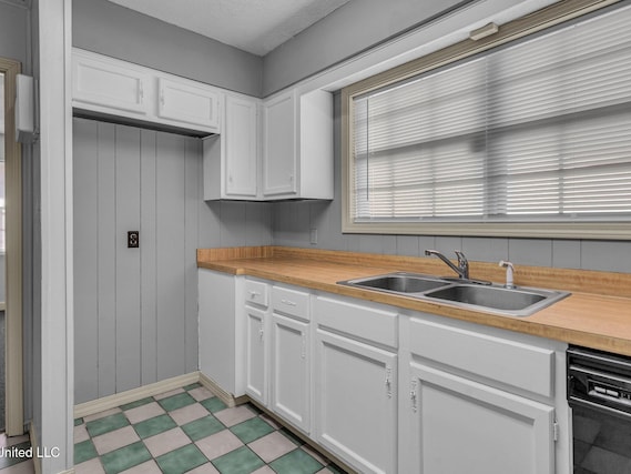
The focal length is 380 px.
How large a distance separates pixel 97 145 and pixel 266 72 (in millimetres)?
1415

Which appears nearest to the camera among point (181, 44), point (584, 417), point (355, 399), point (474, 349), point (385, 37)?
point (584, 417)

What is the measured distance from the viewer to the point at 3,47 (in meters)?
2.18

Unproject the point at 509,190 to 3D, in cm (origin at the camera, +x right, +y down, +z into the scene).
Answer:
(98, -23, 189)

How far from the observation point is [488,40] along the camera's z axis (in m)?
1.89

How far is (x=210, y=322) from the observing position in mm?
2740

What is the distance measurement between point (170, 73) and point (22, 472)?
2.43 meters

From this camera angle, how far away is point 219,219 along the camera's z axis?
3.02 meters

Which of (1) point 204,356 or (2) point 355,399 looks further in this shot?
(1) point 204,356

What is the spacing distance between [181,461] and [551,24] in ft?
8.99

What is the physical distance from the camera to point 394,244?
7.77 ft

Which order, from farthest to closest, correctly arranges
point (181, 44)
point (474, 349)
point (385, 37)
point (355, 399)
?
point (181, 44) > point (385, 37) > point (355, 399) > point (474, 349)

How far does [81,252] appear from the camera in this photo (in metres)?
2.40

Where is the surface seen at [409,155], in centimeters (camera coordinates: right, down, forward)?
(59, -51, 235)

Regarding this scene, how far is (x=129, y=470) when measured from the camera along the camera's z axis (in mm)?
1855

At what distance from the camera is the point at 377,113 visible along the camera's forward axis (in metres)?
2.51

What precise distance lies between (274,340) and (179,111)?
65.6 inches

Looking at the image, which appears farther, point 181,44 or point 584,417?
point 181,44

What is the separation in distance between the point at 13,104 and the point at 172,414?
208 centimetres

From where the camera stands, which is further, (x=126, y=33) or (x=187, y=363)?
(x=187, y=363)

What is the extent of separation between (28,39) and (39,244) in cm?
137

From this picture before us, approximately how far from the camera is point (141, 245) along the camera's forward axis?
2.65m

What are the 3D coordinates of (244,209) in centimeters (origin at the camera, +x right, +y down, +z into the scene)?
(-60, -23, 317)
